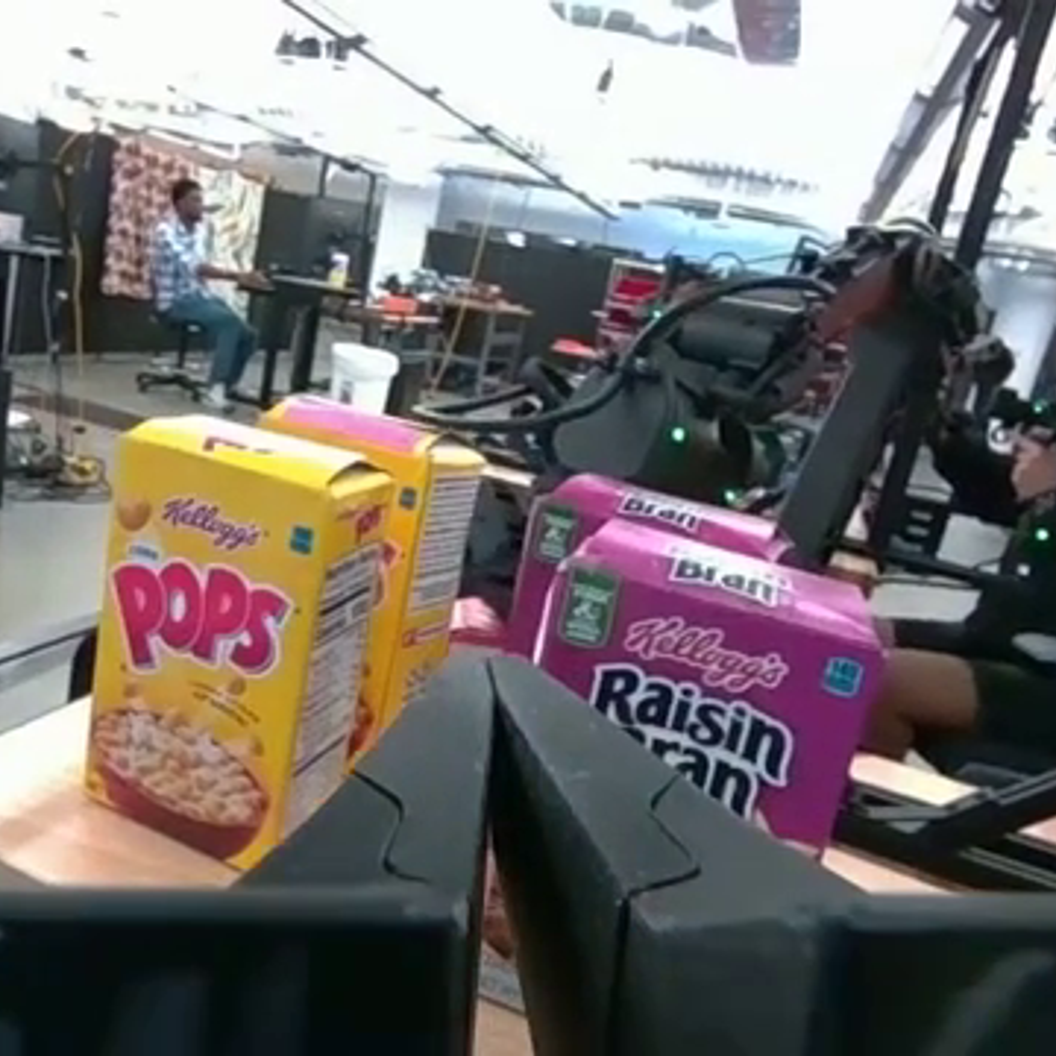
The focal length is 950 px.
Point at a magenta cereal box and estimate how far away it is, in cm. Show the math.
Position in the image: (711, 643)
Opposite edges: (545, 628), (862, 726)
Span in the image = √((862 - 545)² + (726 - 628)²) = 332 px
Real span ≈ 7.6 cm
Distance from the camera = focal length · real span / span in the image = 950 · 7.6 / 332 = 21.7 cm
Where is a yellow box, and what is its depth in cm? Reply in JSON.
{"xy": [247, 508], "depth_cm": 27.0}
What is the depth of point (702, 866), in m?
0.060
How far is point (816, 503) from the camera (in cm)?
61.7
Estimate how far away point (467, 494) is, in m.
0.351
